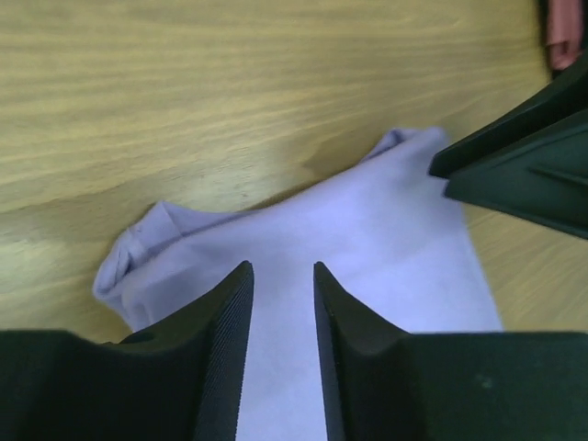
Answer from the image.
Q: Which one's nearer, the surface at [420, 152] or the surface at [299, 360]?
A: The surface at [299, 360]
Q: Tell me the distance from the camera to the surface at [333, 337].
A: 7.8 cm
Q: The surface at [15, 167] nearer to the lens than the surface at [197, 22]?
A: Yep
Q: Depth estimate for the surface at [209, 159], please.
A: 20.2 cm
Q: Find the real distance, not the image one, between the surface at [197, 22] and the surface at [333, 337].
A: 19.4 cm
Q: i need the depth for the surface at [91, 152]
A: 17.2 cm
Q: How far does the surface at [209, 159] sit from the surface at [15, 167]?
A: 8.9 cm
Q: what's the real distance the surface at [420, 152] to the surface at [299, 360]
A: 16.1 cm
